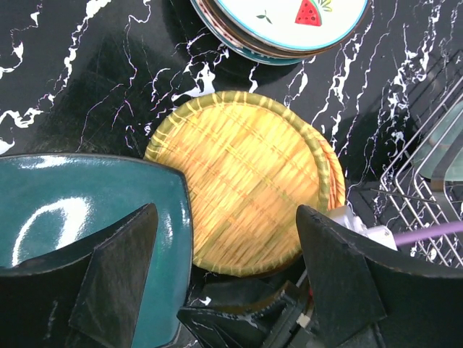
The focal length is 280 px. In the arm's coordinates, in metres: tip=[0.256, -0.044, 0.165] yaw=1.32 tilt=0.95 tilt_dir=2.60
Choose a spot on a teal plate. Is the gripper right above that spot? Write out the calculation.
Teal plate: at (60, 197)
Where the gripper would land: (181, 200)
Gap right in the image ≈ -0.099 m
Gap up in the image ≈ 0.003 m
Image right, in the arm's axes = (cos(yaw), sin(yaw)) = (cos(1.32), sin(1.32)) = (0.248, 0.969)
Image up, in the arm's axes = (-sin(yaw), cos(yaw)) = (-0.969, 0.248)
Move = gap right · image right + gap up · image up = -0.099 · (0.248, 0.969) + 0.003 · (-0.969, 0.248) = (-0.027, -0.095) m
Goal = tip + move = (0.256, -0.044) + (-0.027, -0.095) = (0.229, -0.139) m
Distance to move = √((-0.027)² + (-0.095)²) = 0.099 m
Lined up (within 0.02 m)? 0.099 ≥ 0.02, so no
